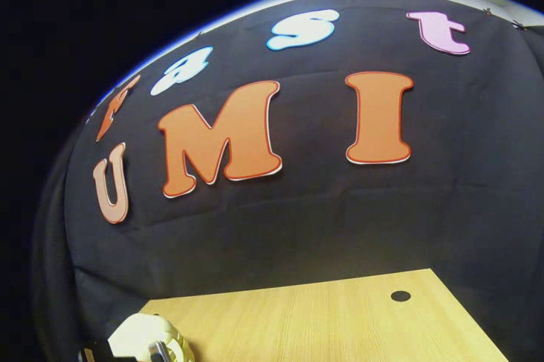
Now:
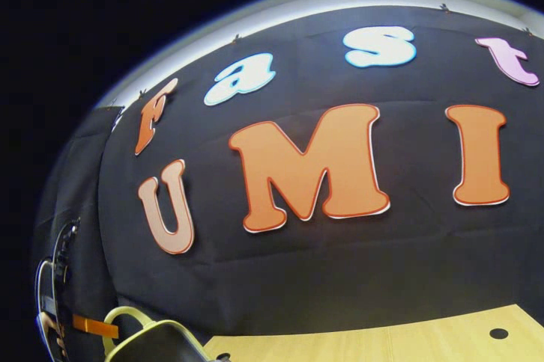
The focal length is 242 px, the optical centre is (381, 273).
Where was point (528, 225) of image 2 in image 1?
[434, 185]
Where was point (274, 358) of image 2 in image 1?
[193, 318]
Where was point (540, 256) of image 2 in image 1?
[451, 219]
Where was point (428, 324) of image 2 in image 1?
[331, 284]
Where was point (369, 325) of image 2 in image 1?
[275, 285]
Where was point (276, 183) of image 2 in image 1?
[189, 154]
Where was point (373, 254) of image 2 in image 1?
[270, 214]
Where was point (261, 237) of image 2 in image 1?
[177, 202]
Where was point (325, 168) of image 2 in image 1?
[227, 138]
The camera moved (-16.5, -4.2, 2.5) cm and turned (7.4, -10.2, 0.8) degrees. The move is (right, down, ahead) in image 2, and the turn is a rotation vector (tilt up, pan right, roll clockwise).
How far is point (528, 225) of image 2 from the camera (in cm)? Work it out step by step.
Same point in image 1: (434, 185)
Lens distortion: too large to triangulate
Depth ≈ 58.2 cm
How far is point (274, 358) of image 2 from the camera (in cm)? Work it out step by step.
Same point in image 1: (193, 318)
Lens distortion: too large to triangulate
Depth ≈ 61.9 cm
